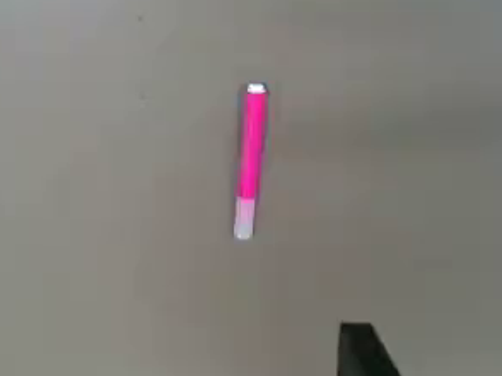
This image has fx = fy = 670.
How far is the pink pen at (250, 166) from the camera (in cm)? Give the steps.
Real size ≈ 13.4 cm
Edge pixels: (245, 240), (256, 85)
Apparent size = √((256 − 245)² + (240 − 85)²) = 155 px
Distance from the camera = focal length × real size / apparent size = 670 × 13.4 / 155 = 57.9 cm
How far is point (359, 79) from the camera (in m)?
0.543
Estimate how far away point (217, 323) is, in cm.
59.3
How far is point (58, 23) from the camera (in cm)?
54.4
